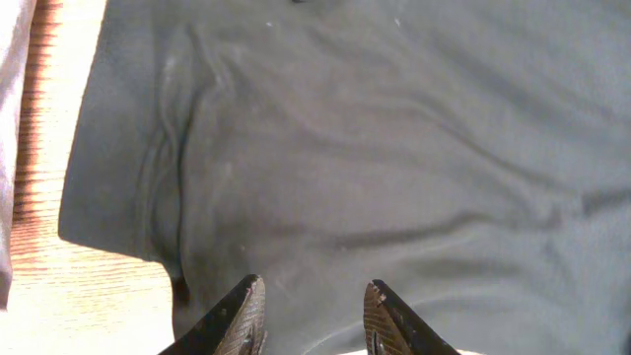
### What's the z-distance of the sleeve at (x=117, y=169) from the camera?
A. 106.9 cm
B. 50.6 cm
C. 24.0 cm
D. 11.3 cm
C

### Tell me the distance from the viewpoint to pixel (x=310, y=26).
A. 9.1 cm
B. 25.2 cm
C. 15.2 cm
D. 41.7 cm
B

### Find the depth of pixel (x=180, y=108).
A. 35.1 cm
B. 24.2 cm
B

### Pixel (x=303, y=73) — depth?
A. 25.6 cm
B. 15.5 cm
A

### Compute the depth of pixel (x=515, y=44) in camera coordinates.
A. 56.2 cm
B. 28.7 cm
B

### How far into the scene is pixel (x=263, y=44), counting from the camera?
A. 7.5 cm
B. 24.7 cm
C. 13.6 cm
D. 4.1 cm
B

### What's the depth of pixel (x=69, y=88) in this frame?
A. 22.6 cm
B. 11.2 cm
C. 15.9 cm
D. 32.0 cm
A

